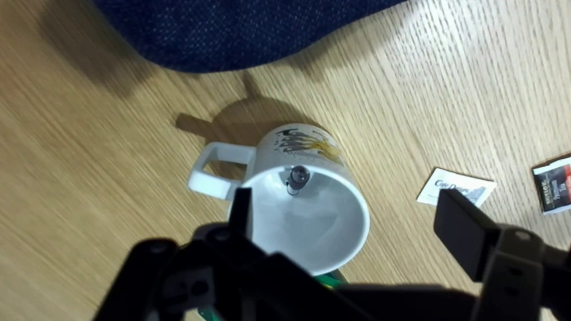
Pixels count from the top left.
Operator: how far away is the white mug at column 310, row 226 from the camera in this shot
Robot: 295 mm or so.
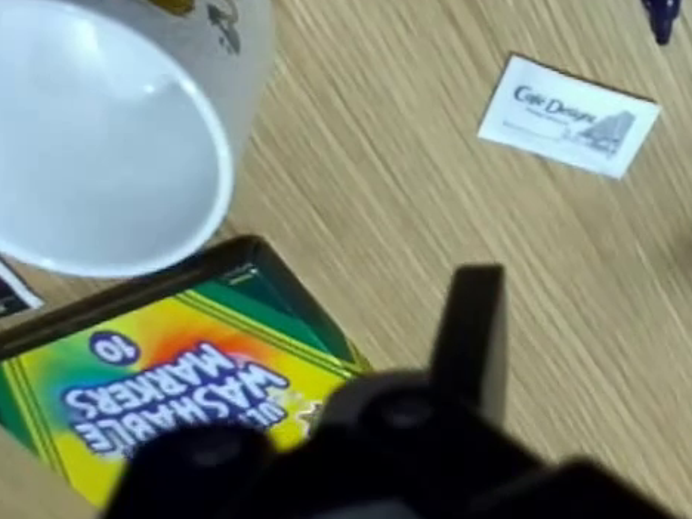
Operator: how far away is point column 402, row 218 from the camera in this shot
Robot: 438 mm or so.
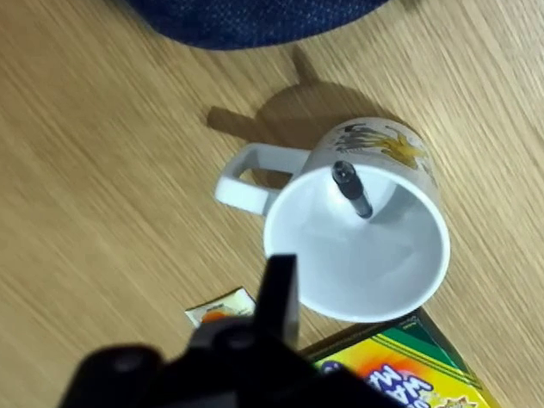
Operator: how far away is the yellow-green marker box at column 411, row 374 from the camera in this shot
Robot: 449 mm or so.
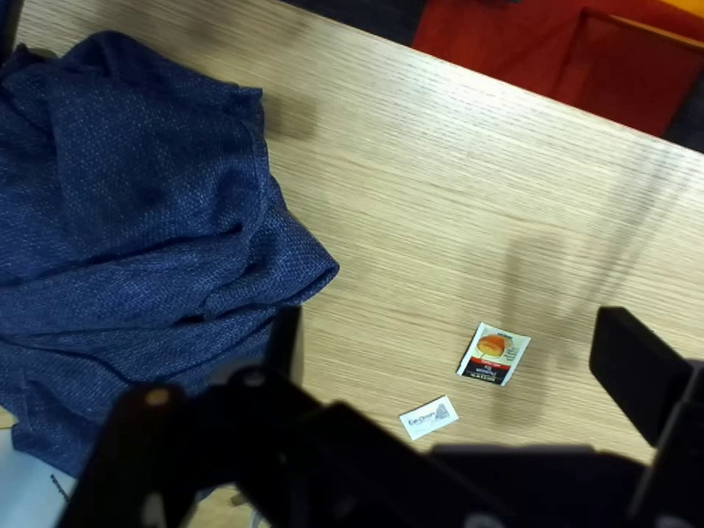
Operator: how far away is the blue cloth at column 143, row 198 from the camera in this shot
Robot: 394 mm or so.
